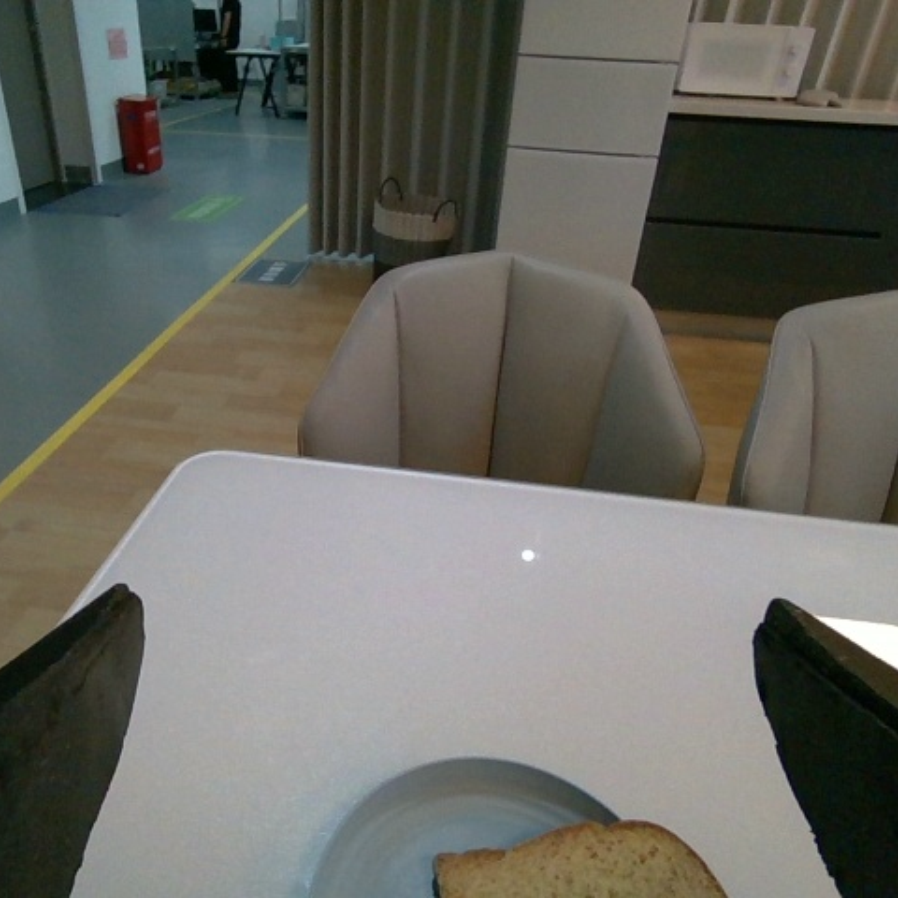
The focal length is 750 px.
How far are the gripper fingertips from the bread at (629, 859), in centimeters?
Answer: 36.1
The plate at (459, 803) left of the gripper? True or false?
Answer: False
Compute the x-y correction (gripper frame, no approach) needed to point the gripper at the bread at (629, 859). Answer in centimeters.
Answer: right: 12.3 / down: 30.4
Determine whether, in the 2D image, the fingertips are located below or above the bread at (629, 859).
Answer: Above
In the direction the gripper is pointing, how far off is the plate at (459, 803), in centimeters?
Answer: 20.6
